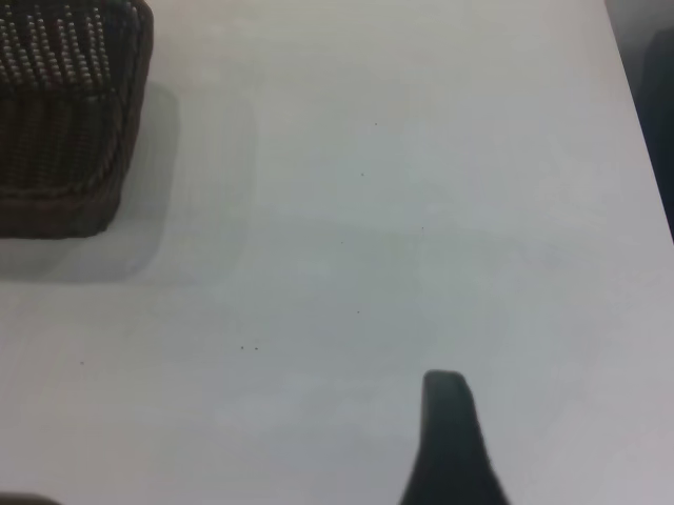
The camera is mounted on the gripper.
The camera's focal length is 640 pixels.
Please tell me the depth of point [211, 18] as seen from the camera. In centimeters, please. 62.0 centimeters
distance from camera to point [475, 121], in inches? 22.6 inches
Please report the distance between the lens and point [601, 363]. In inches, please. 18.2 inches
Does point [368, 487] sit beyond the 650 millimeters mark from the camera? no
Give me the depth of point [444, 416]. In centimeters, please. 10.7 centimeters
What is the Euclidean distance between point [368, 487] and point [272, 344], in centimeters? 11.6 centimeters
